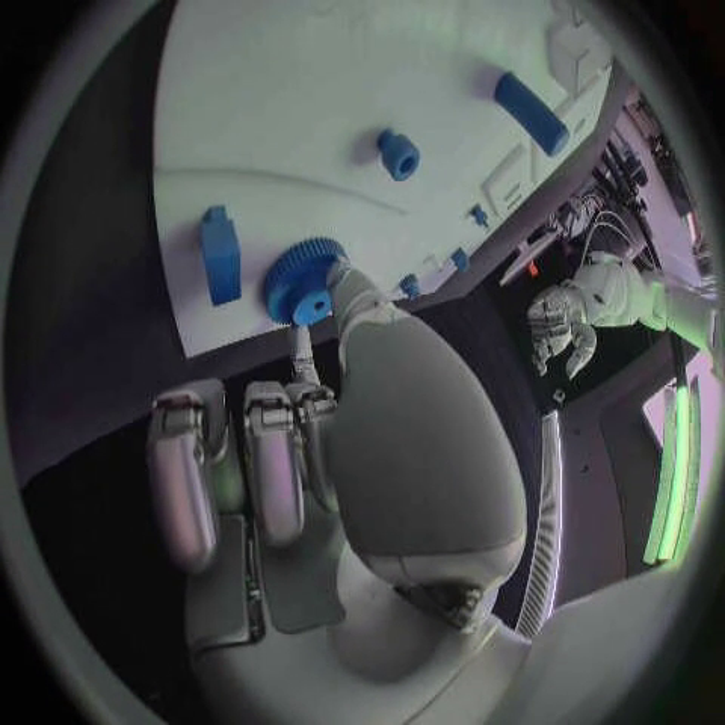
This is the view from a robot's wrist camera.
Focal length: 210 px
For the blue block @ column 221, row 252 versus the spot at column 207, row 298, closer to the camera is the blue block @ column 221, row 252.
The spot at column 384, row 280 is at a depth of twenty-one centimetres.
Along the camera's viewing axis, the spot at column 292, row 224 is nine centimetres out.
